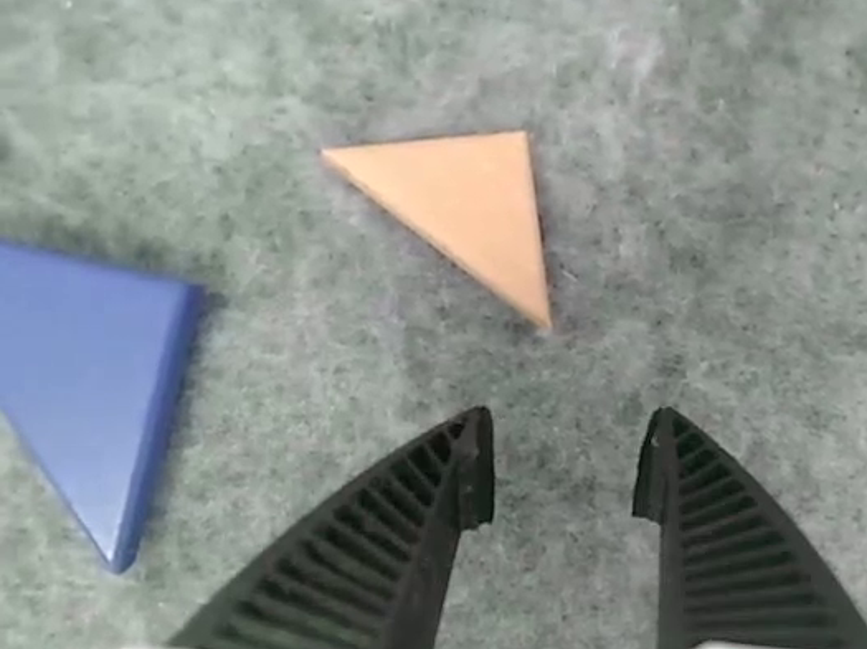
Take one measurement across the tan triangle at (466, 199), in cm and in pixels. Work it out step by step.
Actual span: about 2.4 cm
Opposite edges: (432, 244), (520, 131)
Span in pixels = sqrt((520 - 432)^2 + (244 - 131)^2) = 143 px
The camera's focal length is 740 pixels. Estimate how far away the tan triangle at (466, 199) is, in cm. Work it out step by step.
Distance = focal length * actual span / span in pixels = 740 * 2.4 / 143 = 12.4 cm
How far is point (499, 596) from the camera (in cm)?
13.4
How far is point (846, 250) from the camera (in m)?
0.14
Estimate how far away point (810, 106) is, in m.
0.14
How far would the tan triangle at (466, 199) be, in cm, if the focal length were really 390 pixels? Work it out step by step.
Distance = focal length * actual span / span in pixels = 390 * 2.4 / 143 = 6.5 cm
